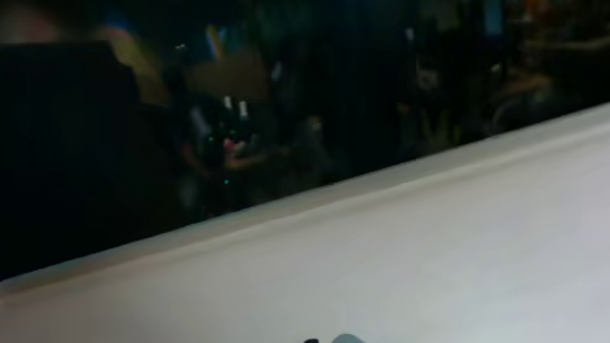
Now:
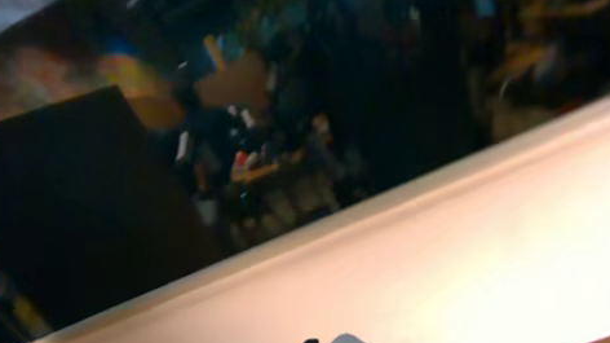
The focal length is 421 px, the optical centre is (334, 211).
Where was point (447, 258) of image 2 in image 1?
[444, 249]
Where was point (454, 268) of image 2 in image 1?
[449, 261]
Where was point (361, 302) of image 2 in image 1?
[343, 287]
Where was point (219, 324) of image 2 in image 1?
[183, 294]
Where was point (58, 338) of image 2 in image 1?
out of view
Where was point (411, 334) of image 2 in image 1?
[393, 330]
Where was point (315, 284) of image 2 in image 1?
[297, 261]
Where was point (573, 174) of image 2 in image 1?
[589, 172]
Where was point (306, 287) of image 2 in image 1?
[286, 264]
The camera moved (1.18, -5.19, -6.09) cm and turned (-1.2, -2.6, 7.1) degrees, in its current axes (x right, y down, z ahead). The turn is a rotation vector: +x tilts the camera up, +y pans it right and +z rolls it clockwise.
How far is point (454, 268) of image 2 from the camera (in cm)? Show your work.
Same point in image 1: (449, 261)
Lens distortion: small
With the camera's turn undone = (449, 261) rotated by (1.2, 2.6, -7.1) degrees = (474, 237)
Shift in y = 237 - 268 = -31 px
Pixels from centre = 237 - 211 = 26 px
Depth = (focal length · move down - pixels from centre · move ahead) / shift = (421 · (-5.19) - 26 · (-6.09)) / (-31) = (-2184.99 - (-158.34)) / (-31) = -2026.65 / (-31) = 65.4 cm
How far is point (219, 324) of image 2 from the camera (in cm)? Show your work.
Same point in image 1: (183, 294)
Lens distortion: small
With the camera's turn undone = (183, 294) rotated by (1.2, 2.6, -7.1) degrees = (215, 300)
Shift in y = 300 - 324 = -24 px
Pixels from centre = 300 - 211 = 89 px
Depth = (focal length · move down - pixels from centre · move ahead) / shift = (421 · (-5.19) - 89 · (-6.09)) / (-24) = (-2184.99 - (-542.01)) / (-24) = -1642.98 / (-24) = 68.5 cm
